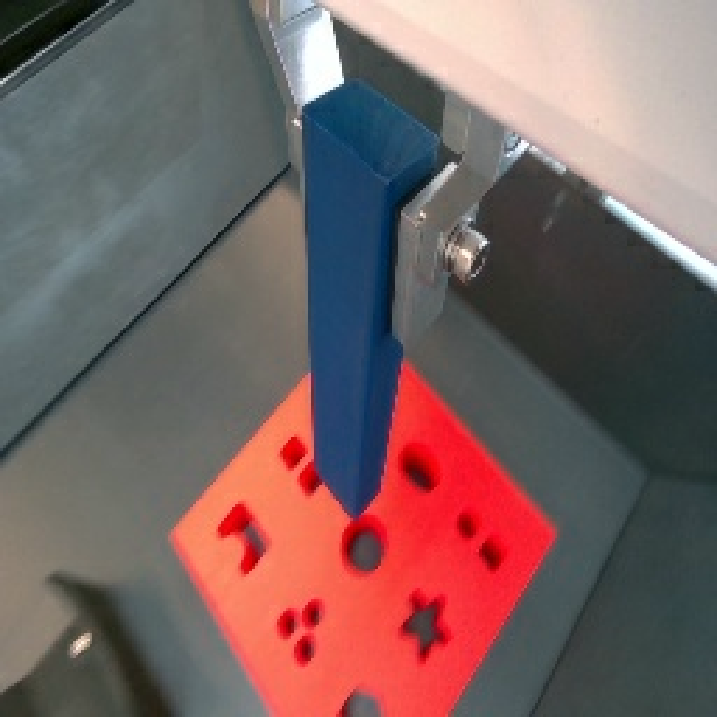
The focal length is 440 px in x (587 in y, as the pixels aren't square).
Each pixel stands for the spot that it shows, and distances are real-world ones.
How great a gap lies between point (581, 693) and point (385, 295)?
339mm

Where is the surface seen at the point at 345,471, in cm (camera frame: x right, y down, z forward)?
(-0.2, 3.8, 19.7)

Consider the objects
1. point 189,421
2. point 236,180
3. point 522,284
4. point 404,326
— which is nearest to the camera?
point 404,326

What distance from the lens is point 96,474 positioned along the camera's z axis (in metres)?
0.447

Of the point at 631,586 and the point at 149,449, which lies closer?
the point at 631,586

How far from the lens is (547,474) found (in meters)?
0.422

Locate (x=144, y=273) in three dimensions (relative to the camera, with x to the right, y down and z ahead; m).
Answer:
(-0.240, -0.074, 0.506)

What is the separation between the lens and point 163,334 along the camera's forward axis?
501 millimetres

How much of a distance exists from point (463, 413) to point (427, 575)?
0.144 metres

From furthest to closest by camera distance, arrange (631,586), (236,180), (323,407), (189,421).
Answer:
(236,180)
(189,421)
(631,586)
(323,407)

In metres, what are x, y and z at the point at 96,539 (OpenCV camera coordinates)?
(-0.248, 0.133, 0.424)

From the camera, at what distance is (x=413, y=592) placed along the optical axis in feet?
1.137

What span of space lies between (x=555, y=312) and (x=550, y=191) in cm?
9.0

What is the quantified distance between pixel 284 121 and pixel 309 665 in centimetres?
47.7

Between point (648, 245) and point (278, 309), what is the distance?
35.7 cm

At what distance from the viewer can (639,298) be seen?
14.00 inches

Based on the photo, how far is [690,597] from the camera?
1.090ft

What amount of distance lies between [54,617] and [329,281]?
0.422m

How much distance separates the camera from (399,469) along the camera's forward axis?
382 millimetres

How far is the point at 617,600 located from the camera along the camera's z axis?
1.192 feet

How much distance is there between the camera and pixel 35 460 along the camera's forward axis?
0.456 m

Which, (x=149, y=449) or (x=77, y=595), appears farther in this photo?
(x=149, y=449)

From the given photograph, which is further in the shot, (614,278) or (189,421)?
(189,421)
